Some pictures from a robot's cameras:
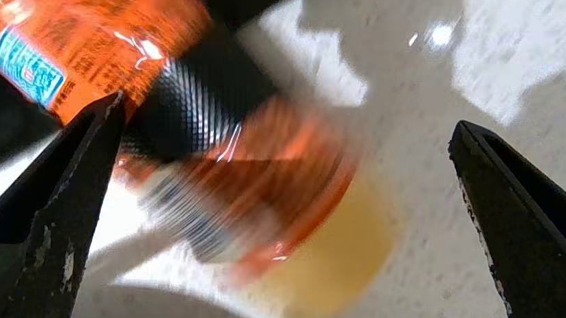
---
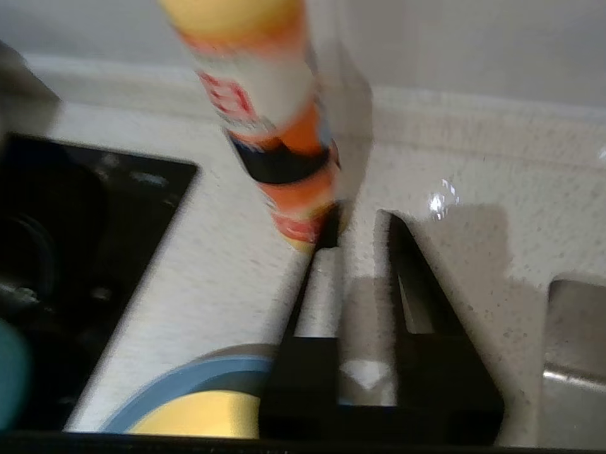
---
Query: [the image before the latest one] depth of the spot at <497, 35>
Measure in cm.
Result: The spot at <497, 35> appears at a camera distance of 17.5 cm.
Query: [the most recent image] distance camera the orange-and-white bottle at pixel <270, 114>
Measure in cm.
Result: From the lens, the orange-and-white bottle at pixel <270, 114> is about 17.8 cm away.
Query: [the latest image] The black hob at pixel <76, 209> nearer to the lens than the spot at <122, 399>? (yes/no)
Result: No
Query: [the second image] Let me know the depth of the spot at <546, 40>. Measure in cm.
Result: Seen from the camera, the spot at <546, 40> lies at a depth of 25.6 cm.
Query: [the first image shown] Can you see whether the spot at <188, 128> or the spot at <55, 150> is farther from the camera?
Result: Between the spot at <188, 128> and the spot at <55, 150>, the one lying at greater depth is the spot at <188, 128>.
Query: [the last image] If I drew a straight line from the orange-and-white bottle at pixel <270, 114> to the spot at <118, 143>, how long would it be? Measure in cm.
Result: The distance separating the orange-and-white bottle at pixel <270, 114> and the spot at <118, 143> is roughly 28.2 cm.
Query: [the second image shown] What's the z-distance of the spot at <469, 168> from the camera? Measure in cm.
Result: The distance from the camera to the spot at <469, 168> is 33.2 cm.
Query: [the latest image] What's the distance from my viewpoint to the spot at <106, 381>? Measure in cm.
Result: Measured from the camera, the spot at <106, 381> is 28.6 cm away.
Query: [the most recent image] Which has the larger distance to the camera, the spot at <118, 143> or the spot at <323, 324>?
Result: Comparing the spot at <118, 143> with the spot at <323, 324>, the object at greater depth is the spot at <118, 143>.
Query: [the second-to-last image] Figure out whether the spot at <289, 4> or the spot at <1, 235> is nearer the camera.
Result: Measured from the camera, the closer of the spot at <1, 235> and the spot at <289, 4> is the spot at <1, 235>.
